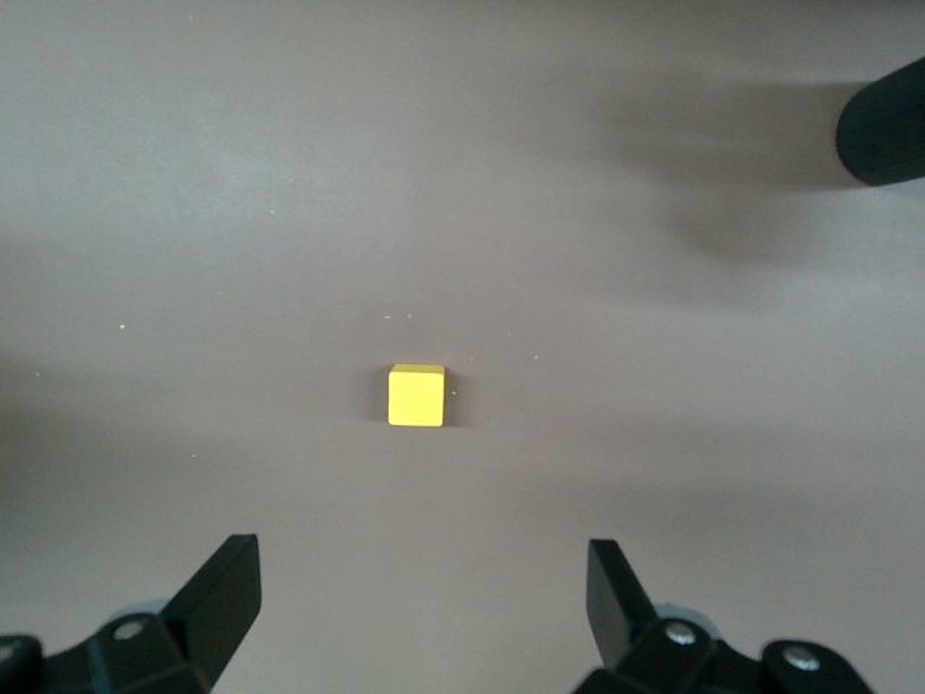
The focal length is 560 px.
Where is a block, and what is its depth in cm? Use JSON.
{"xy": [415, 383], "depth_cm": 50.9}
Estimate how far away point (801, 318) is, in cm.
54.6
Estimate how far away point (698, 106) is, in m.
0.519
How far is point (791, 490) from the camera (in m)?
0.572
